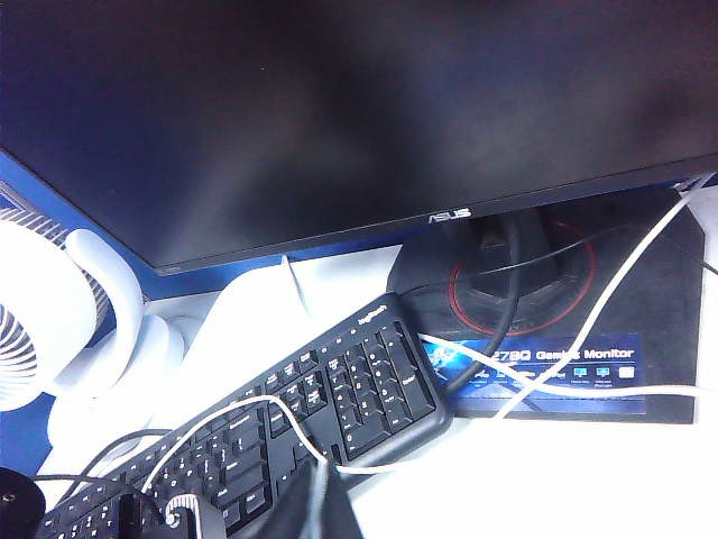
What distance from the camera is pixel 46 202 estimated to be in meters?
0.694

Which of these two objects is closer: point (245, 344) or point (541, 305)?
point (541, 305)

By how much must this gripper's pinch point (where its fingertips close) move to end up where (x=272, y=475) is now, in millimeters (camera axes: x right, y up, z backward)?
(-64, -125, -304)

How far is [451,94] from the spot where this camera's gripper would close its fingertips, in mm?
208

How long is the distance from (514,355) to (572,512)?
0.375ft

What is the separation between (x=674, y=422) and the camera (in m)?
0.310

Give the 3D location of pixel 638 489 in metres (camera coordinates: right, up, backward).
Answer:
(0.160, -0.129, -0.299)

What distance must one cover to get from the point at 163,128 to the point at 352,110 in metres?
0.131

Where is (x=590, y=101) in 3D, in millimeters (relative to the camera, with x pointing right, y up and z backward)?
(105, 78, -239)

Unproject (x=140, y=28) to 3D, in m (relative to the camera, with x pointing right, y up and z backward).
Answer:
(-0.117, 0.125, -0.267)

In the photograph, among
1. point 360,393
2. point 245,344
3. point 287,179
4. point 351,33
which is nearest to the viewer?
point 351,33

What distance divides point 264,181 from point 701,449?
0.313 metres

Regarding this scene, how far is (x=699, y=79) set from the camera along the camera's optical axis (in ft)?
0.718

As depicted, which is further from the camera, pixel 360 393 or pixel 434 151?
pixel 360 393

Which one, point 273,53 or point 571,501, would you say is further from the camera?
point 571,501

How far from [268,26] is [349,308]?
12.68 inches

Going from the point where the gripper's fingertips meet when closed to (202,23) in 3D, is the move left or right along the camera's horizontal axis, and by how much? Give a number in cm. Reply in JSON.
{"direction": "left", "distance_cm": 7.2}

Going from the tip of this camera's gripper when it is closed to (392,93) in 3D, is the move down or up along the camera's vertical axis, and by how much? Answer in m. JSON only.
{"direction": "up", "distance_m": 0.126}

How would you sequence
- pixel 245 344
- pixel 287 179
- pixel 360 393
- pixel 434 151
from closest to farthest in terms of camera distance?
pixel 434 151 < pixel 287 179 < pixel 360 393 < pixel 245 344

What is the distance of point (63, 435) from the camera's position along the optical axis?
653 mm

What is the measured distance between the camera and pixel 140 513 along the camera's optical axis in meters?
0.352

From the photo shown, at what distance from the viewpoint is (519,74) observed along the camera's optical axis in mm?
237

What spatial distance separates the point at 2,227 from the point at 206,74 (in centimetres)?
41.1

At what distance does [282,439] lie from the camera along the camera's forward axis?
41.7cm

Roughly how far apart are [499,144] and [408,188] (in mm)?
64

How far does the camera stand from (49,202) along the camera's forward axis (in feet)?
2.262

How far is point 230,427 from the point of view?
45.9 centimetres
